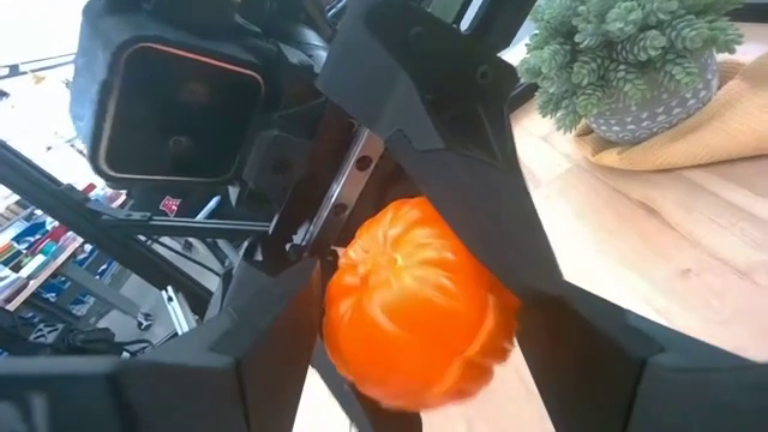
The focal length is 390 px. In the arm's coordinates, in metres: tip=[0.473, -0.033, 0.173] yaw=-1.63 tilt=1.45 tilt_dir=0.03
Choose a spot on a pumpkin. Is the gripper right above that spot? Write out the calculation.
Pumpkin: pixel (420, 322)
Where the gripper would land: (420, 278)
Gap right in the image ~ 0.001 m
Gap up in the image ~ -0.020 m
Image right, in the arm's axes = (cos(yaw), sin(yaw)) = (cos(-1.63), sin(-1.63)) = (-0.059, -0.998)
Image up, in the arm's axes = (-sin(yaw), cos(yaw)) = (0.998, -0.059)
Move = gap right * image right + gap up * image up = 0.001 * (-0.059, -0.998) + (-0.020) * (0.998, -0.059) = (-0.020, 0.000) m
Goal = tip + move = (0.473, -0.033) + (-0.020, 0.000) = (0.453, -0.033) m
Distance to move = sqrt((-0.020)**2 + 0.000**2) = 0.02000 m
Lined up (within 0.02 m)? 0.02000 >= 0.02, so no
